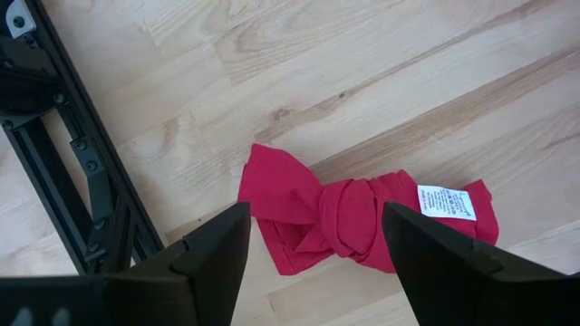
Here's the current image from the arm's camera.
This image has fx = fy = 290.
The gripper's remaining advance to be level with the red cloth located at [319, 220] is 0.104 meters.
